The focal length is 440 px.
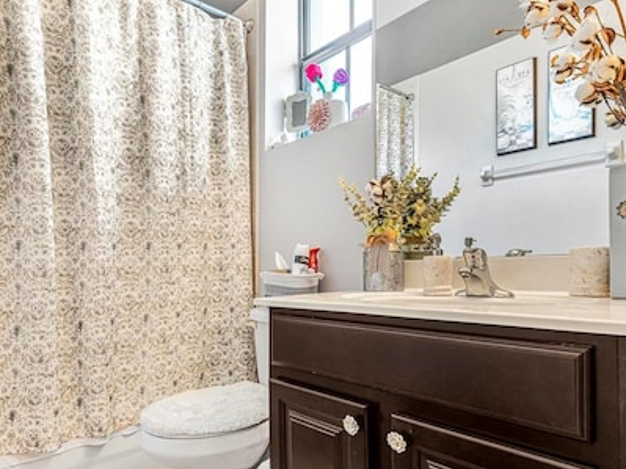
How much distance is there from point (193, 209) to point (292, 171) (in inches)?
19.9

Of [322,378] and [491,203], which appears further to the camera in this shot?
[491,203]

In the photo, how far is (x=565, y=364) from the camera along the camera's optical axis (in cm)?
72

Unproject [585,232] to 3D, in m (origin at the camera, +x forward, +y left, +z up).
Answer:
(1.22, -0.68, 0.00)

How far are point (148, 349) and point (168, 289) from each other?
28 cm

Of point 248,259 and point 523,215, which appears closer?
point 523,215

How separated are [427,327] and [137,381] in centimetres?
144

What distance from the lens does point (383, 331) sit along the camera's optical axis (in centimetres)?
97

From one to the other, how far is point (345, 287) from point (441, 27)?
97 cm

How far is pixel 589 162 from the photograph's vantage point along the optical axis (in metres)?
1.24

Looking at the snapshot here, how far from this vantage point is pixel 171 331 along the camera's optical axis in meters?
1.96

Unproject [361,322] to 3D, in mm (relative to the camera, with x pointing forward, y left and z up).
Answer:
(1022, -107, -206)

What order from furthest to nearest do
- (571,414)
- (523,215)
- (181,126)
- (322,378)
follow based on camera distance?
(181,126), (523,215), (322,378), (571,414)

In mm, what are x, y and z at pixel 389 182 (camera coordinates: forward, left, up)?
(1515, -242, 164)

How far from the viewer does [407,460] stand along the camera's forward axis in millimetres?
904

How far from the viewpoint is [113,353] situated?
176cm

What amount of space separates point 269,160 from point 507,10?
3.82ft

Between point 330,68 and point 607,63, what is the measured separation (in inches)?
52.2

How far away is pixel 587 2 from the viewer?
1273 millimetres

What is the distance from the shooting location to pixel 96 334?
1708 millimetres

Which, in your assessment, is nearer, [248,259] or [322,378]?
[322,378]

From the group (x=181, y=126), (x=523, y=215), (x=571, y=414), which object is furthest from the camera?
(x=181, y=126)

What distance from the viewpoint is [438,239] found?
150cm
